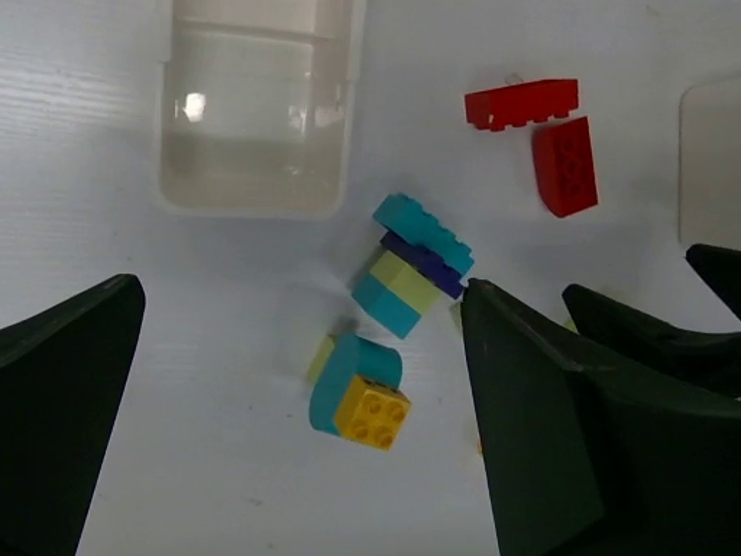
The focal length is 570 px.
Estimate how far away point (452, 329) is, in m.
0.409
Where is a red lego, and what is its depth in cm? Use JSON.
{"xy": [536, 102], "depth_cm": 35.2}
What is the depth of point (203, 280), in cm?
35.1
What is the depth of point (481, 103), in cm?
35.6
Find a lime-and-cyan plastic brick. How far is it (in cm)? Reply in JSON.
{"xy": [400, 213], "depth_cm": 34.5}
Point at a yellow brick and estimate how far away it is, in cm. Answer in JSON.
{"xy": [371, 413], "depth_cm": 31.2}
